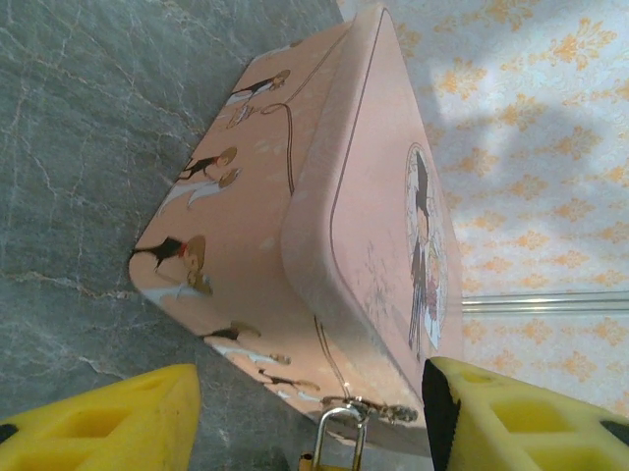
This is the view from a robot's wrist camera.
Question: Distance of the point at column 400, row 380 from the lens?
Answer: 6.1 inches

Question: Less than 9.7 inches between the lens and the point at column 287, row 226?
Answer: yes

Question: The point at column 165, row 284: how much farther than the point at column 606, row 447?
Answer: 3.3 inches

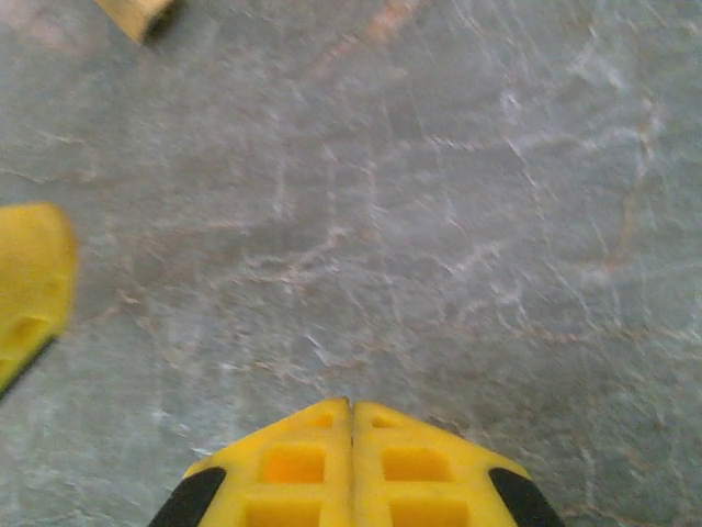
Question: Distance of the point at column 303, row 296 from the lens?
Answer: 5.5 inches

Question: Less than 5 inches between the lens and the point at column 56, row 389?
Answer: no

